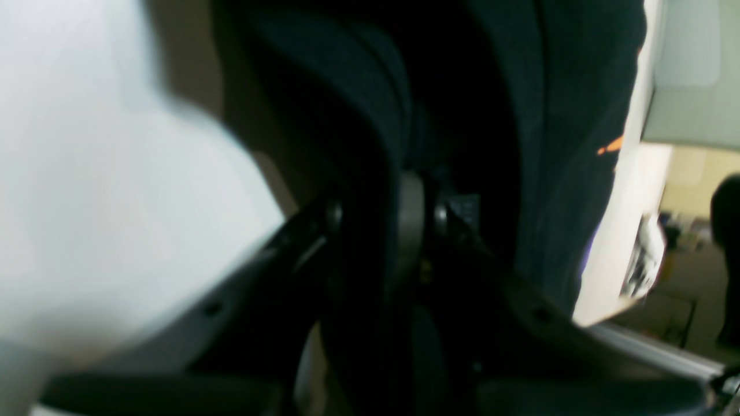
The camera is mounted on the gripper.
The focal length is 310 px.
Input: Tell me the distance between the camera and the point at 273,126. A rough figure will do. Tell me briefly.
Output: That's 4 inches.
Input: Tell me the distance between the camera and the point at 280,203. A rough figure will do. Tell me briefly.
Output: That's 4 inches.
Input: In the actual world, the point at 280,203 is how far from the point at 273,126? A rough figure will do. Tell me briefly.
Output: About 1 inch.
